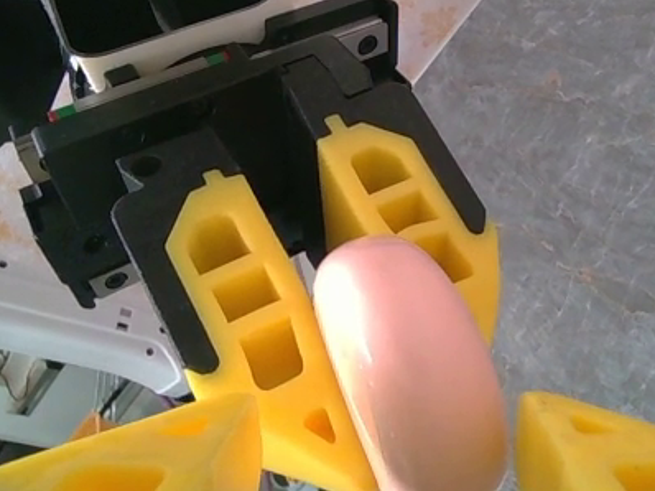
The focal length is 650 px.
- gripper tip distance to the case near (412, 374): 7 millimetres
